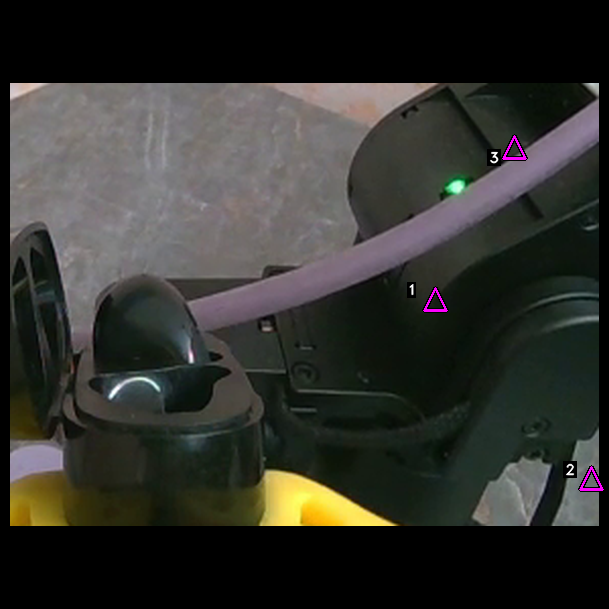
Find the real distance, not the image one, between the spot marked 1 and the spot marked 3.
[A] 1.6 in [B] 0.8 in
A
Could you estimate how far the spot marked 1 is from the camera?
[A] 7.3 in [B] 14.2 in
A
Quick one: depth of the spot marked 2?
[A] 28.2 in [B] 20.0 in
B
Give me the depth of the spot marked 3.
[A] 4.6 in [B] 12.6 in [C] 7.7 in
C
